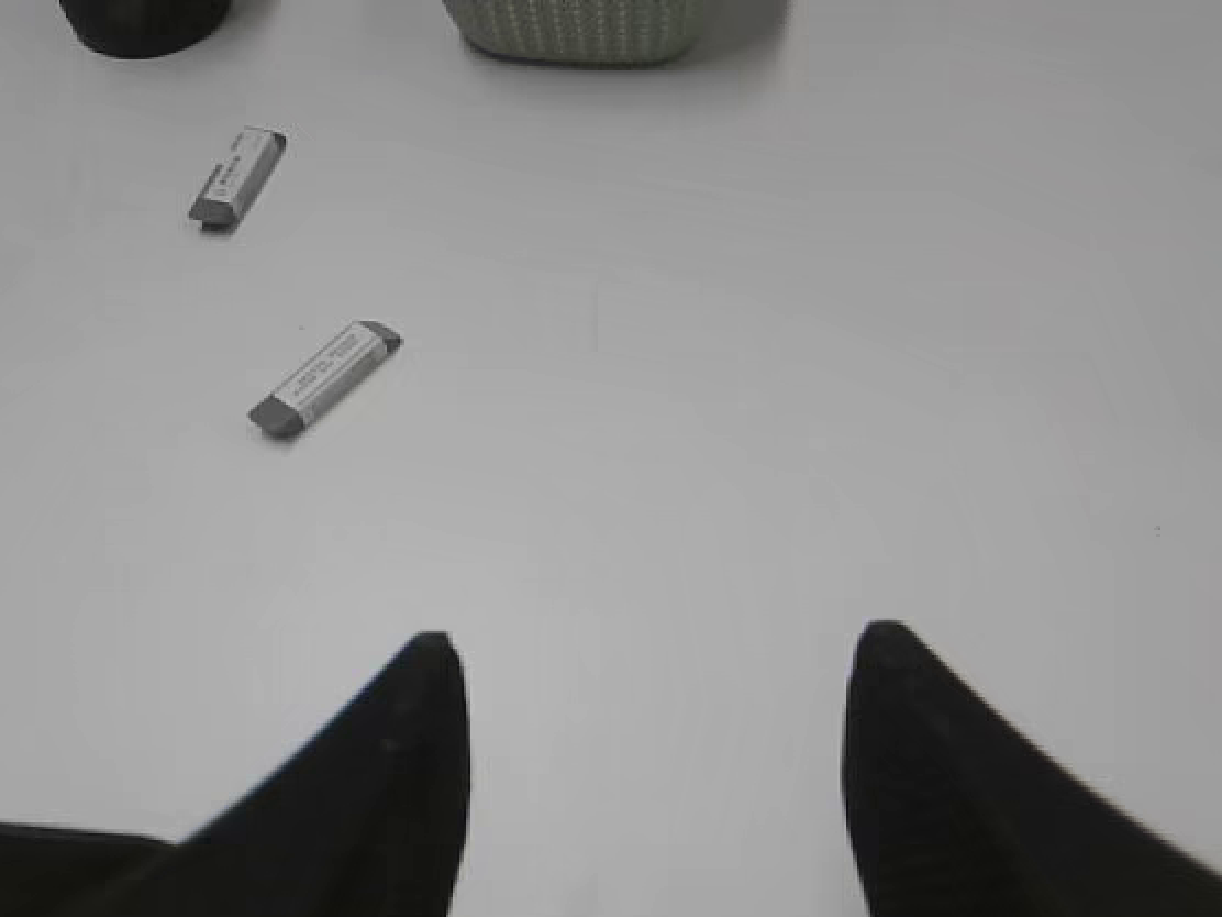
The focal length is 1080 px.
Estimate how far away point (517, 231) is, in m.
0.459
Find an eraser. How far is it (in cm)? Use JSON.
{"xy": [236, 181], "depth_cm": 46.2}
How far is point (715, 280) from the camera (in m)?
0.444
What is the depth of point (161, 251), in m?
0.454
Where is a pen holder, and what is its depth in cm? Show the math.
Position in the image: (539, 31)
Edge pixels: (462, 32), (700, 32)
Size in the image = 700 - 462 = 238 px
Actual size ≈ 11.1 cm
Distance = focal length · actual size / size in the image = 1080 · 11.1 / 238 = 50.4 cm
